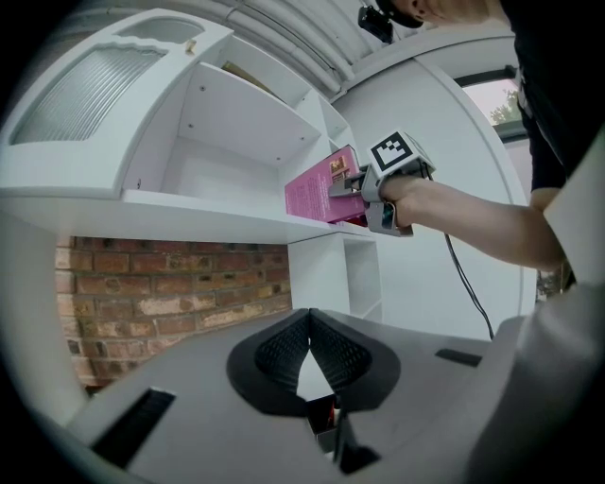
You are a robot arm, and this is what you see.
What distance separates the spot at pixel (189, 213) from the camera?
149 millimeters.

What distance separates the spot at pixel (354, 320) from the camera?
81 millimeters.

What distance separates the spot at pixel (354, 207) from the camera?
272 millimeters.

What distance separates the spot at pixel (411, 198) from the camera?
170 millimeters.

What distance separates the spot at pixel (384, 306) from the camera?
775 millimeters.

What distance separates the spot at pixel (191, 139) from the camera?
313 millimeters.

